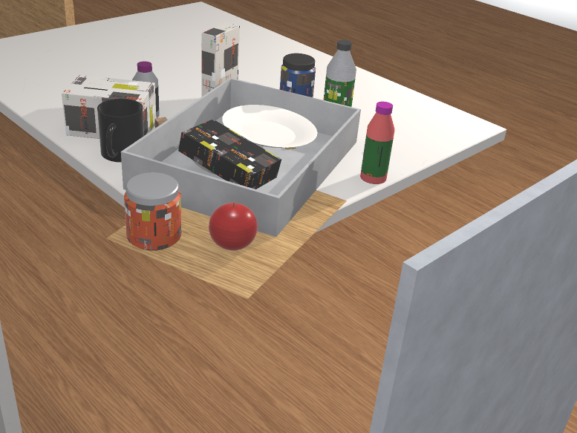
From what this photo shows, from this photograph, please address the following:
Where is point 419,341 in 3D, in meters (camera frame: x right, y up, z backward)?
(0.158, -0.151, -0.859)

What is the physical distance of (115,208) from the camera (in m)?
2.832

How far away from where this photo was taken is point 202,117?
4.758ft

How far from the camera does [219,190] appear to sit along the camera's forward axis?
1.168m

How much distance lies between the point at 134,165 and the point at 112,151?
0.323 feet

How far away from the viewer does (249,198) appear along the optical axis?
1.150 metres

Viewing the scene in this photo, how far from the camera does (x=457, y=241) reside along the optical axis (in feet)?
2.695

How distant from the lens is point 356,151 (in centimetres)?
144.6

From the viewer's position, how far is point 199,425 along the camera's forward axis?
1950 millimetres

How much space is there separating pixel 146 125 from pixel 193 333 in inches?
39.74

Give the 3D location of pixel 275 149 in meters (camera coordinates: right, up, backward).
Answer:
(-0.027, 0.134, -1.419)

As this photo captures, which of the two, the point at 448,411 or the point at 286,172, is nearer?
the point at 448,411

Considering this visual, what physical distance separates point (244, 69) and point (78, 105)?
1.721ft

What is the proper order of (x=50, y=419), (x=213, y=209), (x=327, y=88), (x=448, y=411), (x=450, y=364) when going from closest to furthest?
(x=450, y=364), (x=448, y=411), (x=213, y=209), (x=327, y=88), (x=50, y=419)

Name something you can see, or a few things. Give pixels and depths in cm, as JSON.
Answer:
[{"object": "mug", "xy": [119, 127], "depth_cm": 129.9}, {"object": "box", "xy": [229, 154], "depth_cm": 119.5}]

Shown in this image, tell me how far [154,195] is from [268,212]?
0.190 m

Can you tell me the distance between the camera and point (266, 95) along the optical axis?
1.507 m

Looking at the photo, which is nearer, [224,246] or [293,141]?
[224,246]
